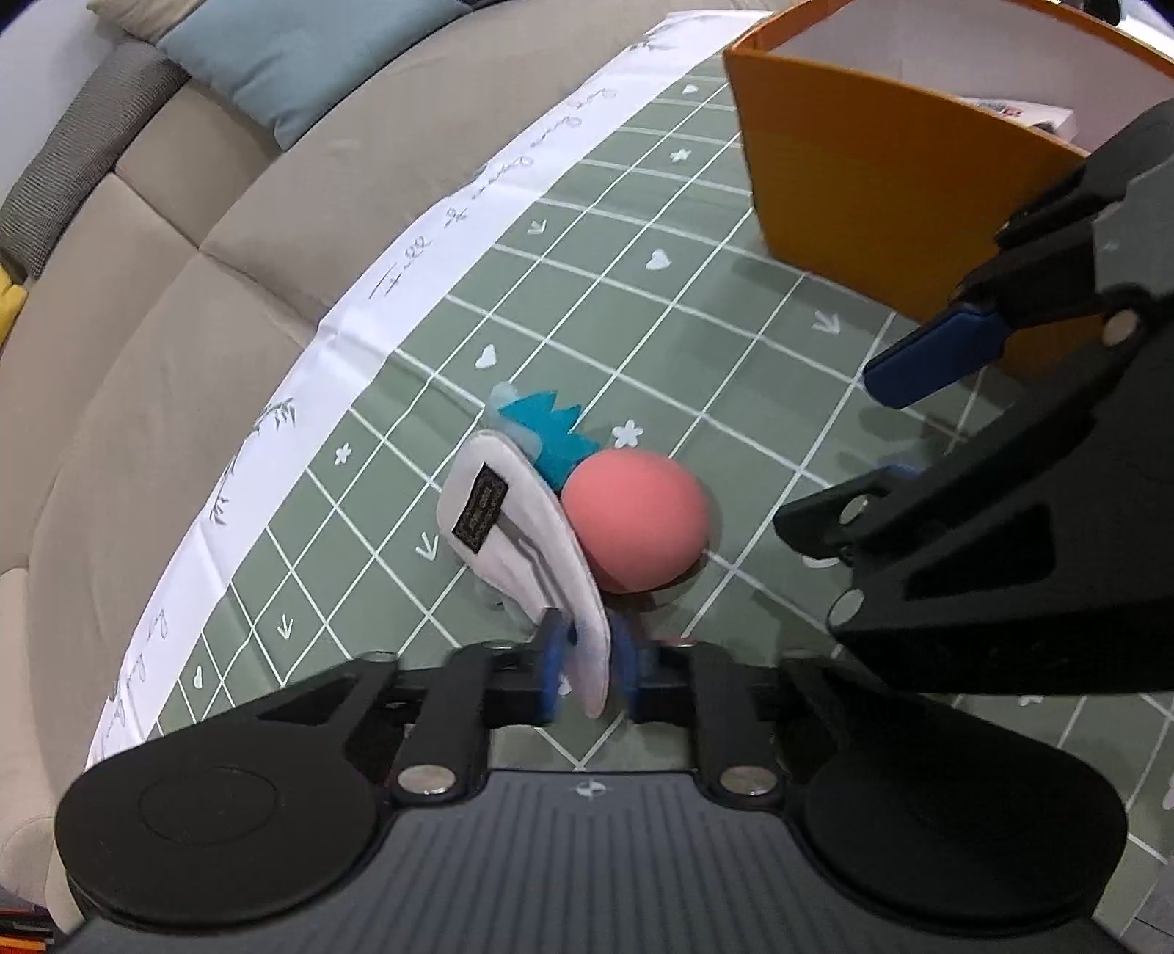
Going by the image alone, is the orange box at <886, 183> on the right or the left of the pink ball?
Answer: Right.
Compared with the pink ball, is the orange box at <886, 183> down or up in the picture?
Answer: Up.
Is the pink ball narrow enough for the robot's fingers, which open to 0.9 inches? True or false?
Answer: False.
